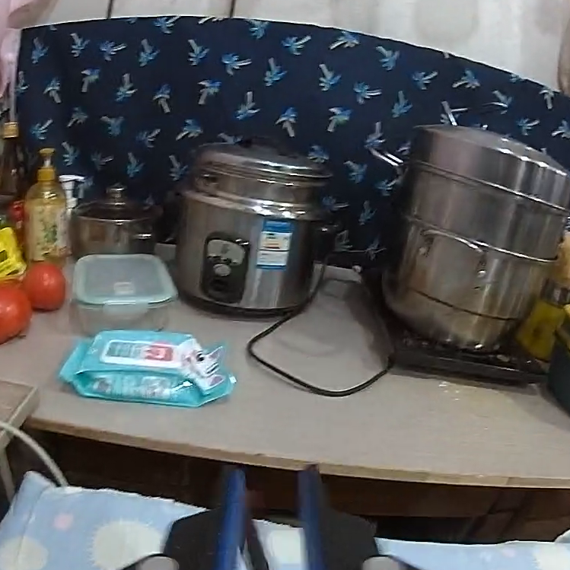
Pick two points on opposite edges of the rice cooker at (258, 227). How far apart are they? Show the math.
Actual size: about 23.9 cm
Opposite edges: (180, 221), (328, 234)
Size in pixels = sqrt((328 - 180)^2 + (234 - 221)^2) = 149 px
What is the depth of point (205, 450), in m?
0.484
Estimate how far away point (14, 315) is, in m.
0.574
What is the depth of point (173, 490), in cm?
53.6
